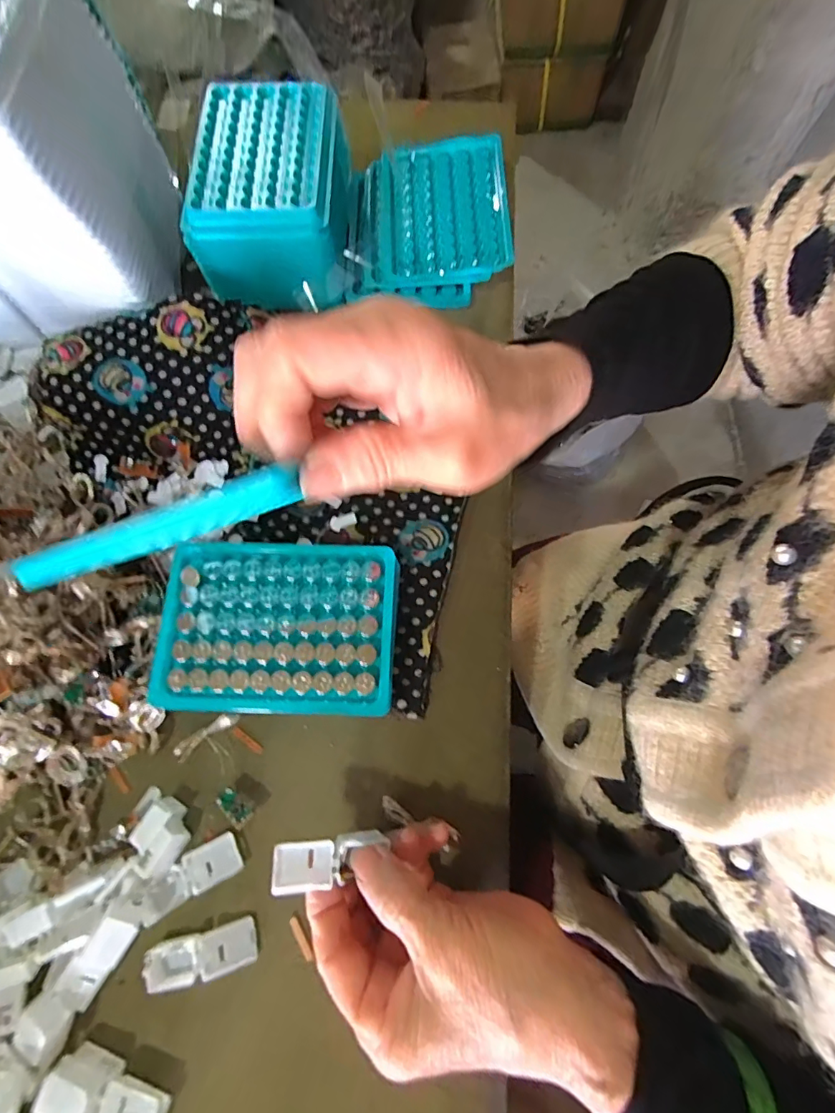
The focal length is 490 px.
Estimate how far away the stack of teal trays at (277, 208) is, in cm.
34.9
